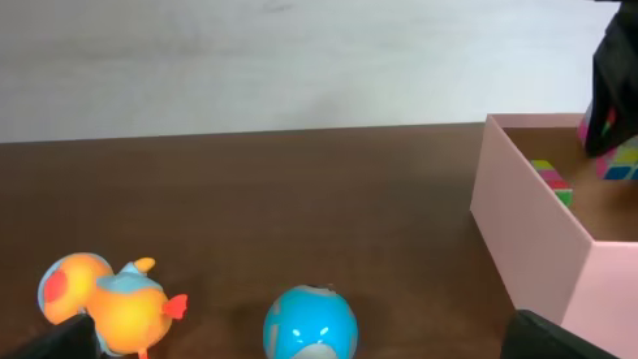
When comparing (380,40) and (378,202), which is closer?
(378,202)

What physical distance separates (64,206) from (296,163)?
270mm

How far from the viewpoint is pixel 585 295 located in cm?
23.9

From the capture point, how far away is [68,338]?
8.1cm

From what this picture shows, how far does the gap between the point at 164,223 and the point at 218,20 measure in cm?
27.8

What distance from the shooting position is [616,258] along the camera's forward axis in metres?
0.225

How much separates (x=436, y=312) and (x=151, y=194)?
0.333 metres

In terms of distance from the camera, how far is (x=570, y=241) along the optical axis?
23.8 centimetres

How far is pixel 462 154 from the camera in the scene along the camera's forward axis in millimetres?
544

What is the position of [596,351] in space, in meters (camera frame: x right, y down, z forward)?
(0.047, 0.029, 0.072)

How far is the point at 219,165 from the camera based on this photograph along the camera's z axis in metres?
0.534

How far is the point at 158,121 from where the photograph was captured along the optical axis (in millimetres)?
611

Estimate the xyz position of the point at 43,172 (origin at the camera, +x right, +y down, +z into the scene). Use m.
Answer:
(-0.357, -0.009, 0.534)

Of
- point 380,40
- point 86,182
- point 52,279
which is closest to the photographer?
point 52,279

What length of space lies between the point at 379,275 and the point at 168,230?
0.695ft

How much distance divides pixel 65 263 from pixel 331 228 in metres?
0.226

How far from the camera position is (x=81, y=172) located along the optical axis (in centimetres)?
53.1

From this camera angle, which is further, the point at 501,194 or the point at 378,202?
the point at 378,202

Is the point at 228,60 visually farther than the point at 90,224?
Yes

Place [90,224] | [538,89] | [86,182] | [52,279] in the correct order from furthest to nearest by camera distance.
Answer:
[538,89] > [86,182] > [90,224] > [52,279]

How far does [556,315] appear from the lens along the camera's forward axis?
0.844 feet

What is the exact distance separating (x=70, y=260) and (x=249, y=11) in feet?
1.239

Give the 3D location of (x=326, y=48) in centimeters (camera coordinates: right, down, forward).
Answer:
(0.9, -17.4, 56.7)
